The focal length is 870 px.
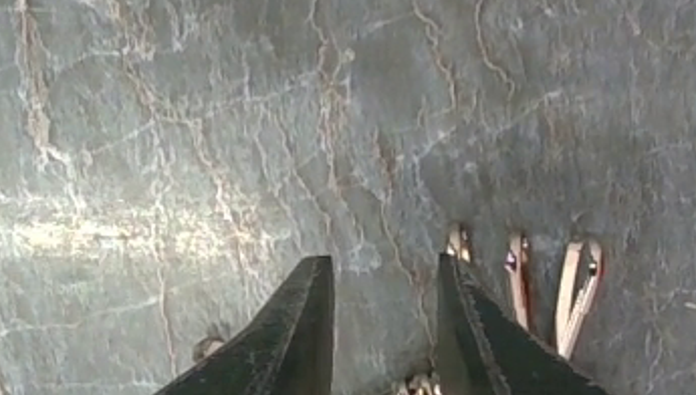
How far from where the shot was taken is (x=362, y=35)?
169 millimetres

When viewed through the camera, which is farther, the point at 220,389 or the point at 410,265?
the point at 410,265

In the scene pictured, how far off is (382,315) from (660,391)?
0.202ft

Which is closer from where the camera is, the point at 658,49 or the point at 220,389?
the point at 220,389

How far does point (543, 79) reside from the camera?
6.67 inches

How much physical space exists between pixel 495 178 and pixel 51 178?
8.9cm

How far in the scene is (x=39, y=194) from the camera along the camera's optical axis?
0.18 m

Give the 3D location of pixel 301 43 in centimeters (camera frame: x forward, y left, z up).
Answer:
(17.0, 0.9, 3.0)

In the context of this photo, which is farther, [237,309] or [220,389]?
[237,309]

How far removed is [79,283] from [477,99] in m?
0.09

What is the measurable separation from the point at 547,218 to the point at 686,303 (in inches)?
1.37

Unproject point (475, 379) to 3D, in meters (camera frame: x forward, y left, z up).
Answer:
(0.093, -0.014, -0.020)

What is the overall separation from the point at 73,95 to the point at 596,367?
0.395ft

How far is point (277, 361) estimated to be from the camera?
0.10 m

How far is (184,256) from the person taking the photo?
0.589 feet

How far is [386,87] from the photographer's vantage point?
17.1 cm

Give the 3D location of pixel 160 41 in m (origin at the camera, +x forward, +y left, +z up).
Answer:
(0.171, 0.036, 0.031)

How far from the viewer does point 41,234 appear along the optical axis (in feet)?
0.59

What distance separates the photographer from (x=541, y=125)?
0.562 feet

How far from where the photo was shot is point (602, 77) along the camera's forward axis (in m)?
0.17

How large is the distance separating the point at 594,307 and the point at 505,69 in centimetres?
5.3
